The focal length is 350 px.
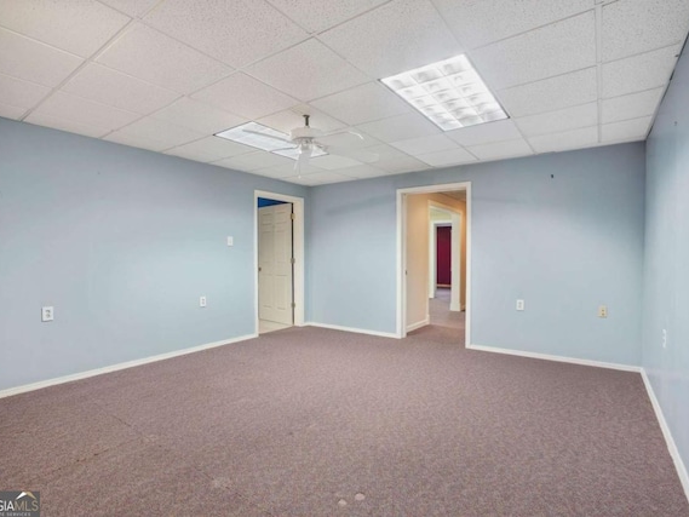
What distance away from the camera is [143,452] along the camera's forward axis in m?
2.19

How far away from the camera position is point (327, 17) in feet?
5.59

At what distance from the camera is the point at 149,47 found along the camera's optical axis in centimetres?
197

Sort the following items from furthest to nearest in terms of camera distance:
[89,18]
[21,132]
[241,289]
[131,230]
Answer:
[241,289], [131,230], [21,132], [89,18]

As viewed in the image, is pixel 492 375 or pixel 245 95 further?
pixel 492 375

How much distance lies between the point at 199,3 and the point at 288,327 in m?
4.86

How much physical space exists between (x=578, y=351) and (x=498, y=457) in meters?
2.45

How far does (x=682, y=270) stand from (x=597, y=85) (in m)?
1.32

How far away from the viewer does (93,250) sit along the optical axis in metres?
3.53

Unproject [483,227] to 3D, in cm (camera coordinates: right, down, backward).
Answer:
(179, -40, -446)

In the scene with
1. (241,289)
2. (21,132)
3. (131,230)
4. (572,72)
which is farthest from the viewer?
(241,289)

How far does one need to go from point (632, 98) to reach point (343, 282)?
4.09m

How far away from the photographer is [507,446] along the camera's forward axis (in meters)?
2.22

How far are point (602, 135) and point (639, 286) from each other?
62.5 inches

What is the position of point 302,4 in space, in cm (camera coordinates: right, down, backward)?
(-19, -117, -161)

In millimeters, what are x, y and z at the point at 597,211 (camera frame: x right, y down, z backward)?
(2739, -512, -3748)

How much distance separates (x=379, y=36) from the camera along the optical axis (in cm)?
185

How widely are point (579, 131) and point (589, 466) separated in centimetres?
282

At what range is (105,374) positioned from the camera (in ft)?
11.6

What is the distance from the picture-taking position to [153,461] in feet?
6.84

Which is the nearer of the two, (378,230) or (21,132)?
(21,132)

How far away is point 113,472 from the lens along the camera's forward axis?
198cm
